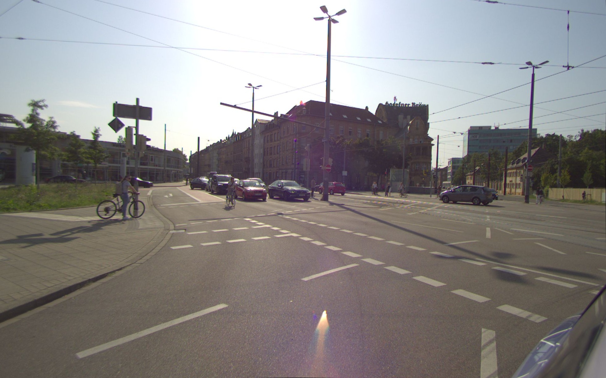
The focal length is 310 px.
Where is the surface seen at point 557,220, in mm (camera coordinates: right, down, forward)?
(11996, 1587, 14539)

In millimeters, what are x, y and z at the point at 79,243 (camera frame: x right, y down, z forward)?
(-5038, 1298, 7190)

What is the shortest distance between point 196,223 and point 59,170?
54.5m

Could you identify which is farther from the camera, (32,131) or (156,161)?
(156,161)

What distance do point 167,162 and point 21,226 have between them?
2850 inches

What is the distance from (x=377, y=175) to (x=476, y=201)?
5113 cm

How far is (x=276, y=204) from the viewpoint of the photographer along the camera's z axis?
19018 mm

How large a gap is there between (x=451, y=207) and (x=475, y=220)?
8329 millimetres

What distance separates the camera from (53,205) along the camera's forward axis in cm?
1311

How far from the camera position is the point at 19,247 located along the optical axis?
21.5ft

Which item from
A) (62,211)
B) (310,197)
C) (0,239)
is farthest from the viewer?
(310,197)

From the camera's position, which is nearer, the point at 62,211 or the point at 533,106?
the point at 62,211

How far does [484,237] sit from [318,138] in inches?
2104

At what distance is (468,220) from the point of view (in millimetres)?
13409

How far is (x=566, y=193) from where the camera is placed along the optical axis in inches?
2010

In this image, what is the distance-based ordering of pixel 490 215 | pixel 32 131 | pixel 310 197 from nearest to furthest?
1. pixel 490 215
2. pixel 32 131
3. pixel 310 197

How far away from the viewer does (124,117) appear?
12161 mm

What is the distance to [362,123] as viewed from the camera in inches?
2943

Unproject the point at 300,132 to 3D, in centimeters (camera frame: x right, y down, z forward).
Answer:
(45, -1115, 6897)

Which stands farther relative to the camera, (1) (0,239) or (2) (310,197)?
(2) (310,197)

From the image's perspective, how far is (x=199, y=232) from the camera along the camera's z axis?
30.3 ft

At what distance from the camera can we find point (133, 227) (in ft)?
31.9

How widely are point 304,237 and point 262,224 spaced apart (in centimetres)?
267
